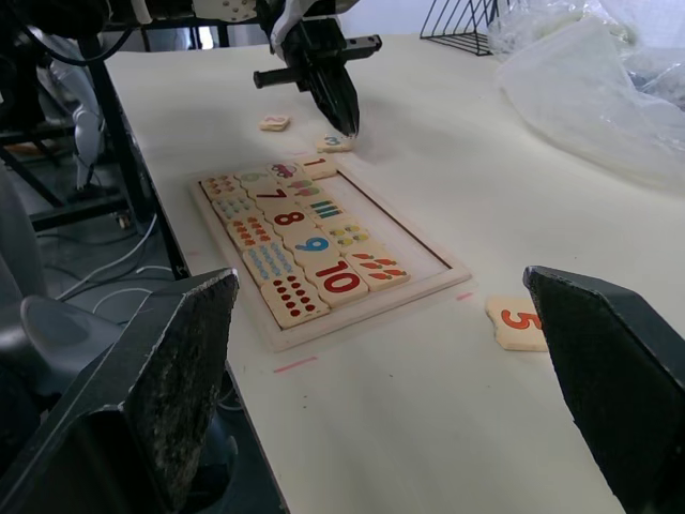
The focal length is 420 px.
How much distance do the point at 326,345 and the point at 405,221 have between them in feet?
0.423

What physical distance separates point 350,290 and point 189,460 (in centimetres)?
17.4

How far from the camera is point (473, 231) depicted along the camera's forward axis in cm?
30.5

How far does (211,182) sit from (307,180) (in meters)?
0.080

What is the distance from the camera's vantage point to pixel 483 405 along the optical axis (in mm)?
191

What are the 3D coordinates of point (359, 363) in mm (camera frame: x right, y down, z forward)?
(9, 55, 209)

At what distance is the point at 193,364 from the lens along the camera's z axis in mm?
75

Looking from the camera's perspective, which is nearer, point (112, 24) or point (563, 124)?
point (112, 24)

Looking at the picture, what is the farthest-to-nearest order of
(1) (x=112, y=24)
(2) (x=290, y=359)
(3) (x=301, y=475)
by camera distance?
(1) (x=112, y=24)
(2) (x=290, y=359)
(3) (x=301, y=475)

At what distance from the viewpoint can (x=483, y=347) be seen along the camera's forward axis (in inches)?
8.63

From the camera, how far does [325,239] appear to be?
28.3 centimetres

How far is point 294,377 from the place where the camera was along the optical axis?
202mm

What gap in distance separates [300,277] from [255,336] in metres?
0.047

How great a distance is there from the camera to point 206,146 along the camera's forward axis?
1.357 feet

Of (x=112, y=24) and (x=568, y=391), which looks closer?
(x=568, y=391)

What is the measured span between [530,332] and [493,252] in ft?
0.254

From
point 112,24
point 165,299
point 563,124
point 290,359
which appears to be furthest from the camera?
point 563,124

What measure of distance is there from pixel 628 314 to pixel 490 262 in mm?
213

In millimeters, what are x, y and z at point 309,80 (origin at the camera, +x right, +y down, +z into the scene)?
(-30, -161, 390)

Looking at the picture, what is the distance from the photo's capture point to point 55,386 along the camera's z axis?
354mm

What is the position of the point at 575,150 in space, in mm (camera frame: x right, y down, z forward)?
(229, -101, 407)

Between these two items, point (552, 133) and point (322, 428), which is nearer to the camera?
point (322, 428)

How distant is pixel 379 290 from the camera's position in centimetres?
24.9
